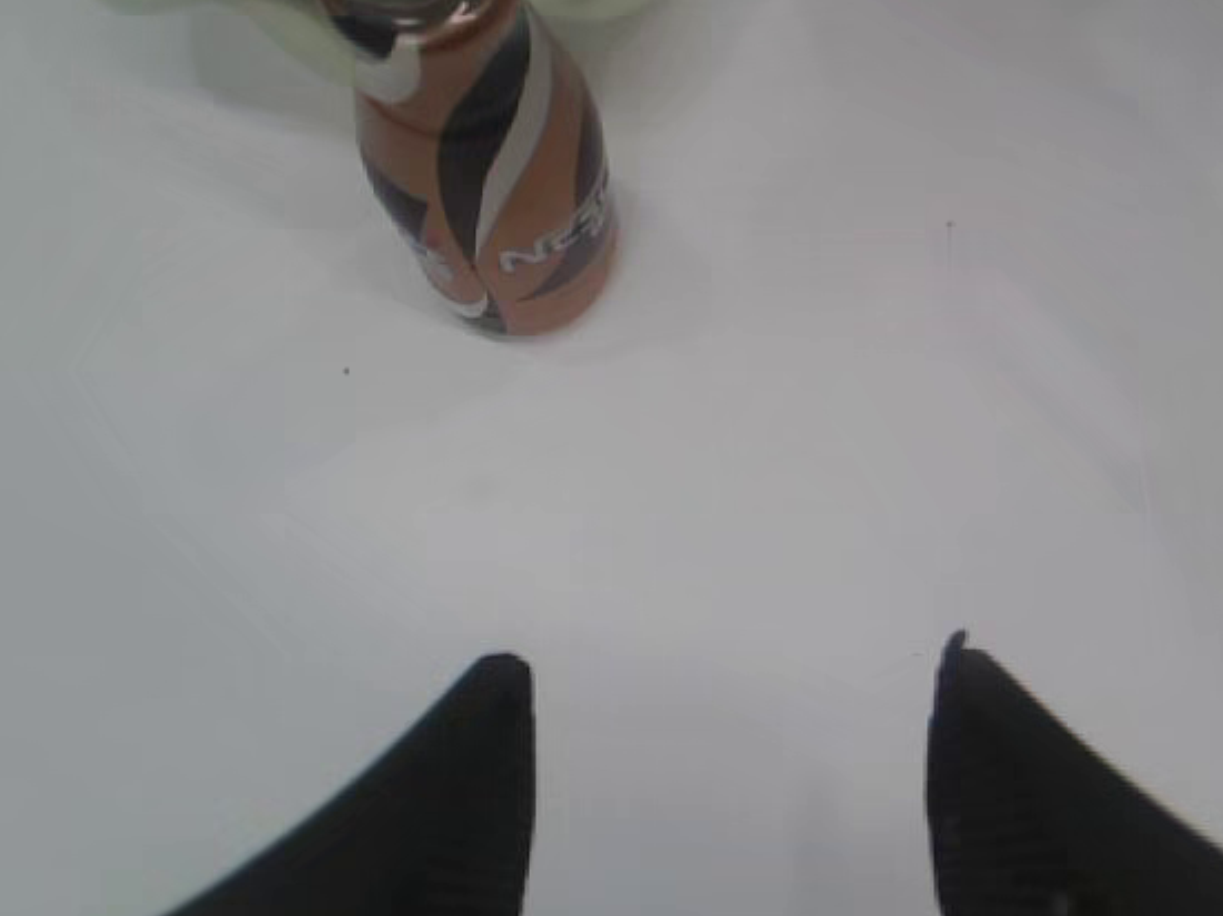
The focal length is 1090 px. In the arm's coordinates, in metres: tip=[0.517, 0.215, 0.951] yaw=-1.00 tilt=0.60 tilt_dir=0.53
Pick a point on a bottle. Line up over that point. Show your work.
Bottle: at (476, 116)
Spot straight below the gripper: (702, 709)
Error right in the picture ≈ -0.049 m
Error up in the picture ≈ 0.117 m
Picture right, in the arm's axes = (cos(yaw), sin(yaw)) = (cos(-1.00), sin(-1.00)) = (0.540, -0.841)
Picture up, in the arm's axes = (-sin(yaw), cos(yaw)) = (0.841, 0.540)
Move = error right × picture right + error up × picture up = -0.049 × (0.540, -0.841) + 0.117 × (0.841, 0.540) = (0.072, 0.104) m
Goal = tip + move = (0.517, 0.215) + (0.072, 0.104) = (0.589, 0.319) m
Distance to move = √(0.072² + 0.104²) = 0.126 m
Already lined up (within 0.02 m)? 0.126 ≥ 0.02, so no
